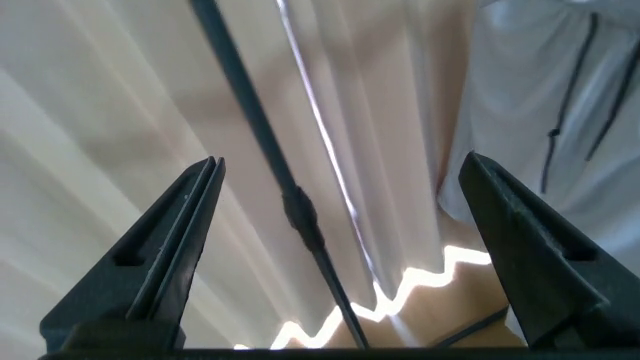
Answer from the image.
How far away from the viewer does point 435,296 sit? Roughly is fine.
about 101 cm

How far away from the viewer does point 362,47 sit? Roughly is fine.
about 50 cm

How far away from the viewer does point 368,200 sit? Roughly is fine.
about 71 cm

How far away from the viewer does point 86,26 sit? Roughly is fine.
about 40 cm

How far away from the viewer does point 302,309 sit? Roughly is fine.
about 89 cm

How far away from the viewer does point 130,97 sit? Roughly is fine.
about 46 cm

